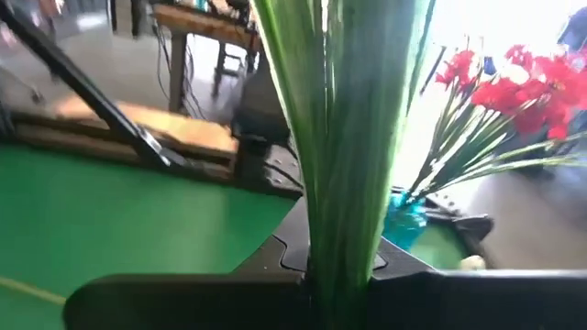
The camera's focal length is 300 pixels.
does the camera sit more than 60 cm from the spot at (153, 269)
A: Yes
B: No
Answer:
B
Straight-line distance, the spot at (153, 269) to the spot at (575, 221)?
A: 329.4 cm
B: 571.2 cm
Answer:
A
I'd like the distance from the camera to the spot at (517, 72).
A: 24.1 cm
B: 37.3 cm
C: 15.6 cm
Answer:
A
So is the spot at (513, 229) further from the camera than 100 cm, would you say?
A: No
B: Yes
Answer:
B
